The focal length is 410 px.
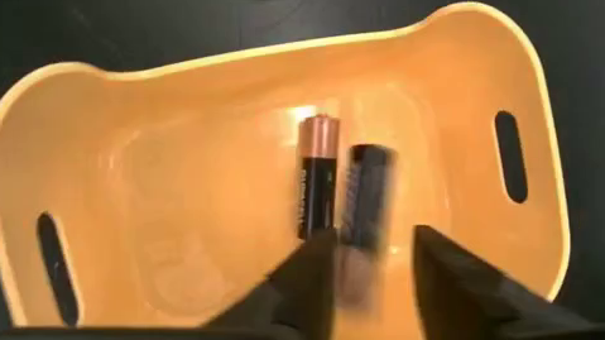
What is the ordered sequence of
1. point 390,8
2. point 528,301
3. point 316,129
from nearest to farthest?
point 528,301, point 316,129, point 390,8

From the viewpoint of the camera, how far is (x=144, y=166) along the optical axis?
0.499 feet

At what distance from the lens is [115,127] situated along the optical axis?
0.145 m

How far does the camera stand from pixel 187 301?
6.08 inches

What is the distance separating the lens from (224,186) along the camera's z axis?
0.517 feet

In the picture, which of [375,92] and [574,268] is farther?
[574,268]

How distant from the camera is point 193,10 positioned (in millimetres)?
162

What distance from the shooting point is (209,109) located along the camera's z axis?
15.5 cm

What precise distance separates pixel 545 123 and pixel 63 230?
14.9 centimetres

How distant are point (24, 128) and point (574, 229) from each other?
0.745ft

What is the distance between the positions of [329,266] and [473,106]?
0.093m

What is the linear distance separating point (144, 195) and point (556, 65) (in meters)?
0.196

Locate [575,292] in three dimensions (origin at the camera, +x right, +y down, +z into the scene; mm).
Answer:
(138, 62, 197)

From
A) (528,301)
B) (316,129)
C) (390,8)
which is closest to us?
(528,301)

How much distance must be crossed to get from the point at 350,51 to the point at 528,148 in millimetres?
68

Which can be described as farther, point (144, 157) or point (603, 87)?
point (603, 87)

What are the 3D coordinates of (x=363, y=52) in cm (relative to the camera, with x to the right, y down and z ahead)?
(2.1, -4.0, 13.8)

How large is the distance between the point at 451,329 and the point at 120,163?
124 mm

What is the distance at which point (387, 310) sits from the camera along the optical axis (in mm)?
160

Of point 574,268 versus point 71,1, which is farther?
point 574,268

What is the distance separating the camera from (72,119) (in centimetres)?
12.1

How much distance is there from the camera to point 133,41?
0.520 ft

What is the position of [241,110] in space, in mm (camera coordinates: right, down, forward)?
(-23, -22, 158)
